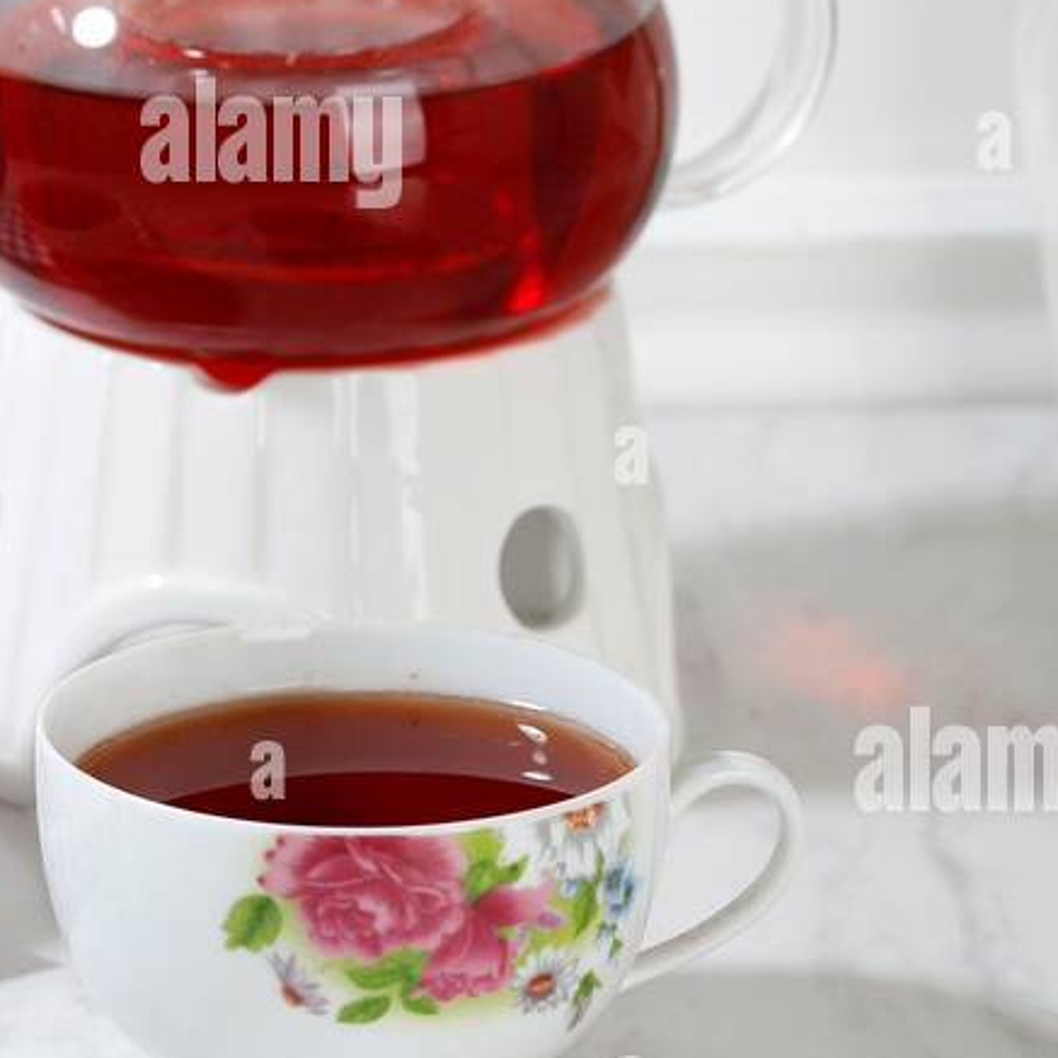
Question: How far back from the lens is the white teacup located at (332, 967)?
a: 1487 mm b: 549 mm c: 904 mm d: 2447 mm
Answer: c

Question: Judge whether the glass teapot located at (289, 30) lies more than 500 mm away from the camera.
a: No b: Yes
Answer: b

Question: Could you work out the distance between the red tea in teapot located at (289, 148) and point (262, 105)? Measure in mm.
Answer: 10 mm.

